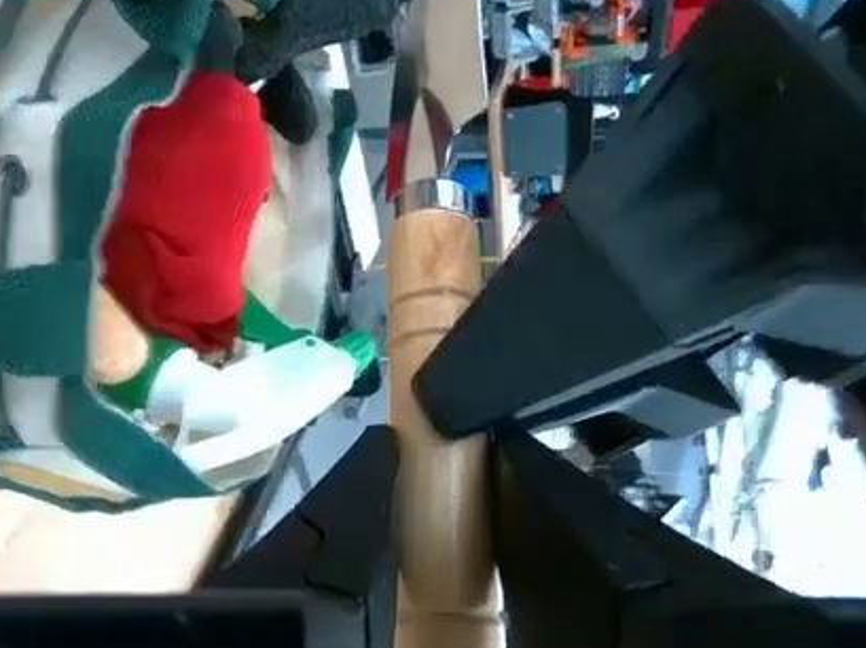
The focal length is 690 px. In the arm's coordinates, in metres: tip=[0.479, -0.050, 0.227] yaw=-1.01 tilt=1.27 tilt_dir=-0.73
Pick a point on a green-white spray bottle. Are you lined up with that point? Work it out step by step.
Green-white spray bottle: at (259, 386)
Going straight down, the gripper lands: left of the picture
Offset right in the picture ~ 0.101 m
Offset up in the picture ~ -0.010 m
Picture right, in the arm's axes = (cos(yaw), sin(yaw)) = (cos(-1.01), sin(-1.01)) = (0.532, -0.847)
Picture up, in the arm's axes = (-sin(yaw), cos(yaw)) = (0.847, 0.532)
Move = offset right * picture right + offset up * picture up = 0.101 * (0.532, -0.847) + (-0.010) * (0.847, 0.532) = (0.045, -0.091) m
New position = tip + move = (0.479, -0.050) + (0.045, -0.091) = (0.524, -0.141) m
Length of the move = sqrt(0.045**2 + (-0.091)**2) = 0.102 m
Lined up (within 0.02 m)? 0.102 >= 0.02, so no
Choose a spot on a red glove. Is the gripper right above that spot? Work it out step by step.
Red glove: at (189, 206)
Going straight down, the gripper lands: left of the picture
Offset right in the picture ~ 0.087 m
Offset up in the picture ~ 0.049 m
Picture right, in the arm's axes = (cos(yaw), sin(yaw)) = (cos(-1.01), sin(-1.01)) = (0.532, -0.847)
Picture up, in the arm's axes = (-sin(yaw), cos(yaw)) = (0.847, 0.532)
Move = offset right * picture right + offset up * picture up = 0.087 * (0.532, -0.847) + 0.049 * (0.847, 0.532) = (0.088, -0.048) m
New position = tip + move = (0.479, -0.050) + (0.088, -0.048) = (0.567, -0.098) m
Length of the move = sqrt(0.088**2 + (-0.048)**2) = 0.100 m
Lined up (within 0.02 m)? 0.100 >= 0.02, so no
